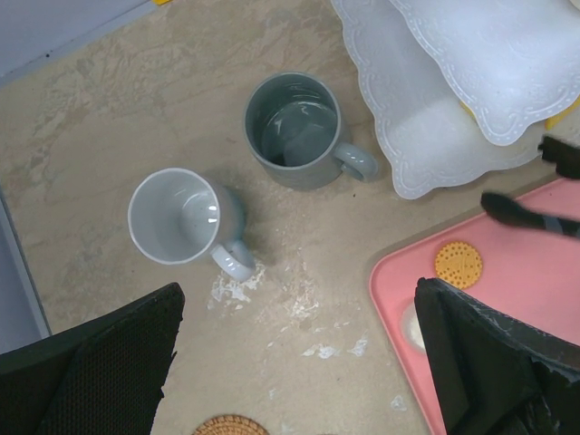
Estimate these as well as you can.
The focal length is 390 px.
If this photo were flipped horizontally, which side would the white mug at (185, 210) be on, left or right?
A: left B: right
-> B
If the image centre were the origin and the x-axis pointed left, would the pink rectangular tray at (553, 283)'s x value be positive or negative?
A: negative B: positive
-> A
Which horizontal direction in the camera image points from the grey mug at (296, 130) toward the white mug at (185, 210): left or right?
A: right B: left
-> B
